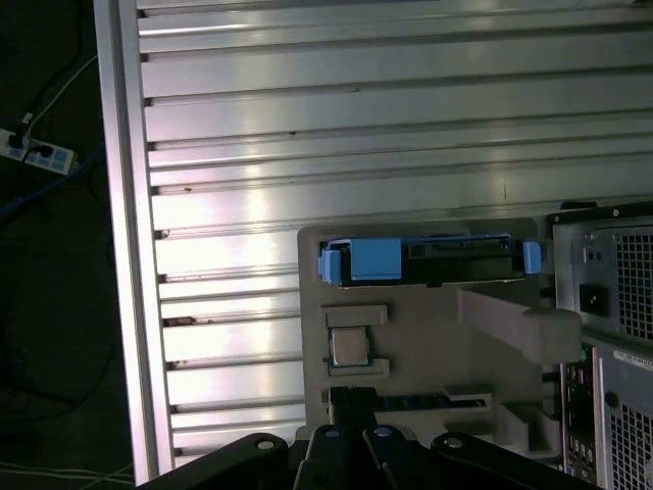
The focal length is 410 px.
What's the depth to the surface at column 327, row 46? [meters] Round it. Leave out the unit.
0.37
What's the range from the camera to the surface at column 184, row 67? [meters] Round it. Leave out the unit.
0.36
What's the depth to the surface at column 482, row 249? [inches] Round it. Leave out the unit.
8
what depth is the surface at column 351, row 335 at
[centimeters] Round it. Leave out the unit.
35
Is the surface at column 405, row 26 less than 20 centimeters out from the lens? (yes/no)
no
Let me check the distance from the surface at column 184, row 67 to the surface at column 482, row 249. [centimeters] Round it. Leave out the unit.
31
